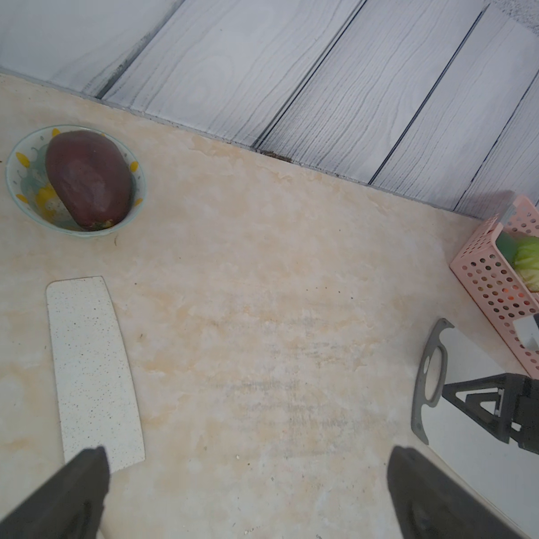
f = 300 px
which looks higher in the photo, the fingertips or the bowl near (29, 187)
the bowl near (29, 187)

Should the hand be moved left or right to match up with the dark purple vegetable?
left

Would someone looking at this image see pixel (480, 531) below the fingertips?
yes

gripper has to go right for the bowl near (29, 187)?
no

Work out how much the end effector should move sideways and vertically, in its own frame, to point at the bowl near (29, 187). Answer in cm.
19.7 left, 3.1 up

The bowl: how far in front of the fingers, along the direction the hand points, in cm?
23.2

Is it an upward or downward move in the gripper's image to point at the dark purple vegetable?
up

